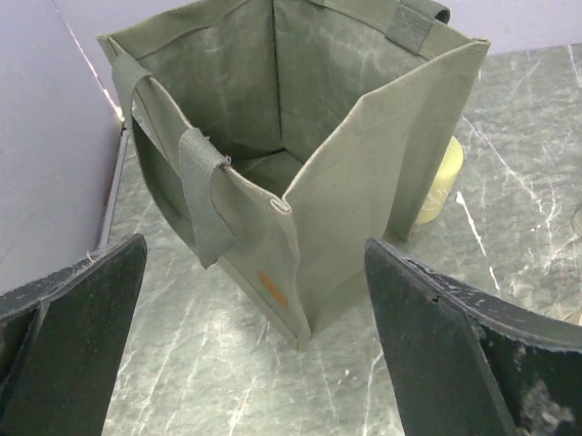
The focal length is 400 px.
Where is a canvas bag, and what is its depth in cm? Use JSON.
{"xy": [300, 95], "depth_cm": 50.1}
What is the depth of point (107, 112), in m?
0.719
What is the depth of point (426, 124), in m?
0.330
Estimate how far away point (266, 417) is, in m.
0.429
